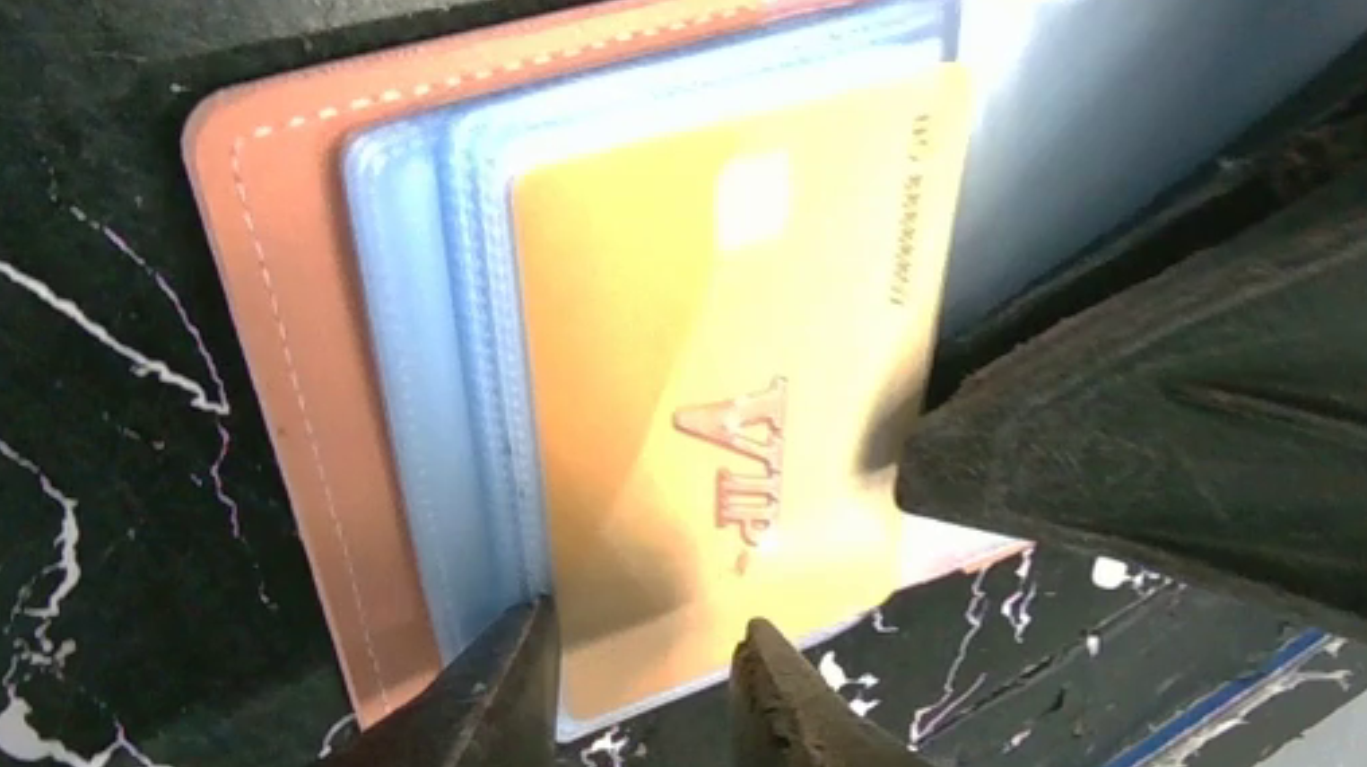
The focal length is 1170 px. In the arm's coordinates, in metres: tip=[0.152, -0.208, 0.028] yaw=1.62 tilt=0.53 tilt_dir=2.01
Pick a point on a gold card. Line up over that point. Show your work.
Gold card: pixel (733, 410)
Spot straight below the gripper: (617, 600)
Error right in the picture ≈ 0.015 m
Error up in the picture ≈ 0.026 m
Picture right, in the arm's axes = (cos(yaw), sin(yaw)) = (cos(1.62), sin(1.62)) = (-0.049, 0.999)
Picture up, in the arm's axes = (-sin(yaw), cos(yaw)) = (-0.999, -0.049)
Move = error right · picture right + error up · picture up = 0.015 · (-0.049, 0.999) + 0.026 · (-0.999, -0.049) = (-0.027, 0.014) m
Target = tip + move = (0.152, -0.208) + (-0.027, 0.014) = (0.125, -0.194) m
Distance to move = √((-0.027)² + 0.014²) = 0.030 m
Lined up already (within 0.02 m)? 0.030 ≥ 0.02, so no
